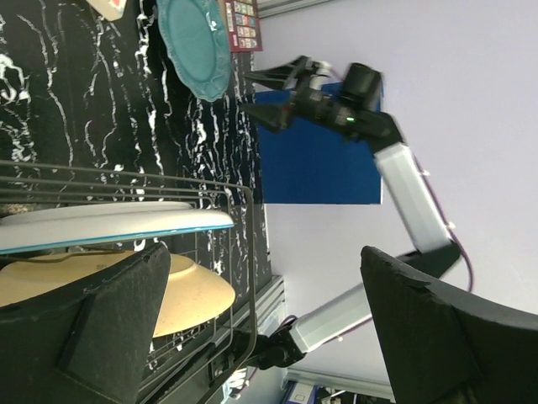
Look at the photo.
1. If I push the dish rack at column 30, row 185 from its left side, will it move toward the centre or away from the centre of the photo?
toward the centre
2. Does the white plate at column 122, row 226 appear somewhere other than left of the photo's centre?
no
